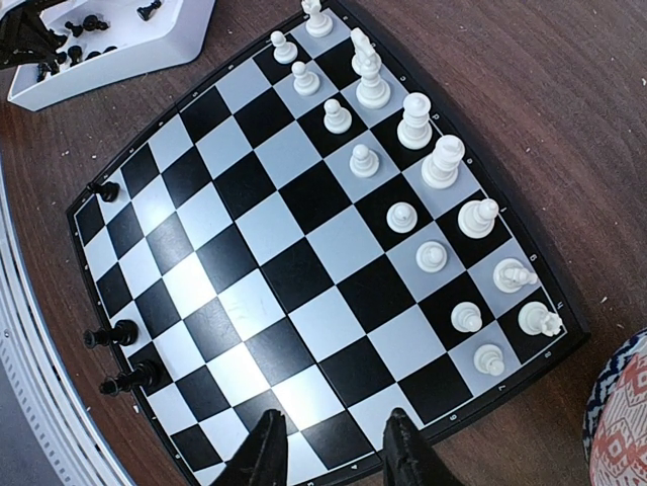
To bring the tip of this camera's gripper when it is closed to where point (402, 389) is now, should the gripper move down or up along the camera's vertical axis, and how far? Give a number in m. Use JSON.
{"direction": "down", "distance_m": 0.026}

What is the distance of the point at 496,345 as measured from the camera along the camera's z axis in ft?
0.53

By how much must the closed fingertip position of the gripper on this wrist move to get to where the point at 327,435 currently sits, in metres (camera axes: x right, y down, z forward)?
(-0.003, 0.058, 0.084)

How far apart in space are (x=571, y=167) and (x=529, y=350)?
116 mm

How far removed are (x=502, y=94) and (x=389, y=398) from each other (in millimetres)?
197

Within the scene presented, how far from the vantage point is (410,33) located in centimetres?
20.4

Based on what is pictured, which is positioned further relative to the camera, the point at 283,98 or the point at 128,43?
the point at 128,43

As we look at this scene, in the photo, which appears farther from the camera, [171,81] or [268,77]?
[171,81]

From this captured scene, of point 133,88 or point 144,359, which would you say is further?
point 133,88

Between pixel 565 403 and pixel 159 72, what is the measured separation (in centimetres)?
39.2

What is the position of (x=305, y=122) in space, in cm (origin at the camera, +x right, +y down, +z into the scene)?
(-1.4, -7.0, 19.5)

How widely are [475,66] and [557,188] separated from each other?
0.313 feet

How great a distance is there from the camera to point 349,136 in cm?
18.9

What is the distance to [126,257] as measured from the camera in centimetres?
21.3

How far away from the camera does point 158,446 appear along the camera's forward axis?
21.6 cm

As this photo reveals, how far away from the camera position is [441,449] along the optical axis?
6.99 inches

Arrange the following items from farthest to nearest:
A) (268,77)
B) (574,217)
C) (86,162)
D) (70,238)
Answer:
1. (86,162)
2. (70,238)
3. (268,77)
4. (574,217)

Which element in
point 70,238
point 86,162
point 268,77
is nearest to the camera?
point 268,77

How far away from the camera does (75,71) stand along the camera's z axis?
226mm

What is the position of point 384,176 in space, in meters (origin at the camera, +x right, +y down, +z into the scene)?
(0.030, -0.034, 0.182)

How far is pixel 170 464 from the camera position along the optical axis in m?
0.21

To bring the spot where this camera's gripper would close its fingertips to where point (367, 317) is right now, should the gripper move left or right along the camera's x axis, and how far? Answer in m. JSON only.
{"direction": "right", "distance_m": 0.019}

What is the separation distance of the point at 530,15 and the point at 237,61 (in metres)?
0.22

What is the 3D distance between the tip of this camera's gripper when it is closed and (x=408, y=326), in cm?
9.1

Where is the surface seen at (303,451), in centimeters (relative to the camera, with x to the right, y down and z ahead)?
(-1.5, 12.5, 17.8)

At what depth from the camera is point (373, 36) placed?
0.19 meters

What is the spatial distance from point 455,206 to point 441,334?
0.224 ft
